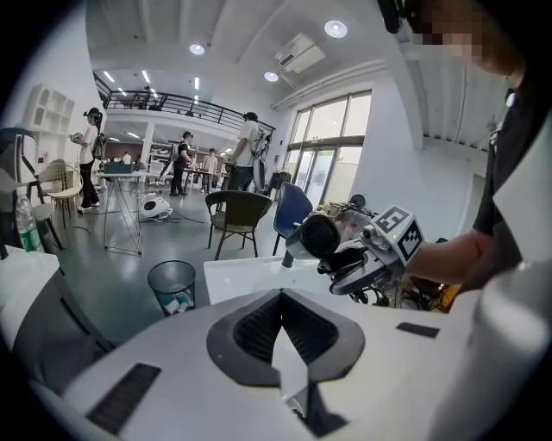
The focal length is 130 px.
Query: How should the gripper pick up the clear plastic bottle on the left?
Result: Close the jaws gently around its middle and keep it upright so that it isn't crushed or tipped over.
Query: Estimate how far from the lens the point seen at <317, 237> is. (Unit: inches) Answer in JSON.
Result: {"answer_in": 8.0}
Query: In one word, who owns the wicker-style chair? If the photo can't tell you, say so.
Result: Unknown
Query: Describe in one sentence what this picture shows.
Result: A fisheye view over black gripper jaws shows a bright, high-ceilinged workspace with chairs, a mesh waste bin, several people in the background and someone close by on the right with a device bearing black-and-white square markers.
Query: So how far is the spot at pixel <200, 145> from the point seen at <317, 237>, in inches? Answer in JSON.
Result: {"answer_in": 307.4}
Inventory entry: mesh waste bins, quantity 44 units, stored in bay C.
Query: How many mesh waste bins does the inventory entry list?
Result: The entry lists 44 units.
